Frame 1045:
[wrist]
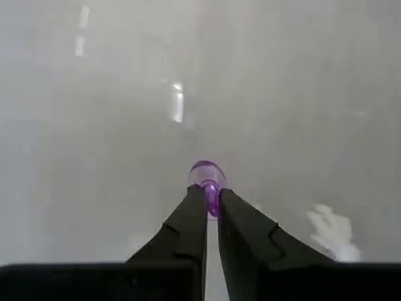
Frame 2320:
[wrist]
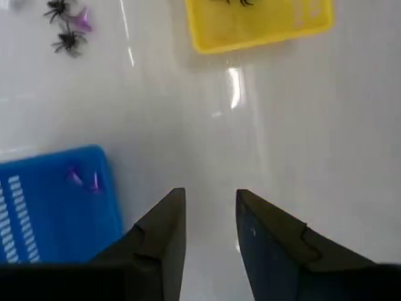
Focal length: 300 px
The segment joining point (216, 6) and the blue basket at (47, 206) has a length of 259 mm.
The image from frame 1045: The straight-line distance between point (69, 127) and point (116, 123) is 21 mm.
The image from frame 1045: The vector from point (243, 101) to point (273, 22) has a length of 44 mm.
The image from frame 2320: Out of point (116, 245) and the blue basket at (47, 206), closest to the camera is point (116, 245).
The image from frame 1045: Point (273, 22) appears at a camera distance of 153 mm.
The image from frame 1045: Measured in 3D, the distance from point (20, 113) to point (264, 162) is 120 mm.
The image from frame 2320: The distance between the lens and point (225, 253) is 314 mm.
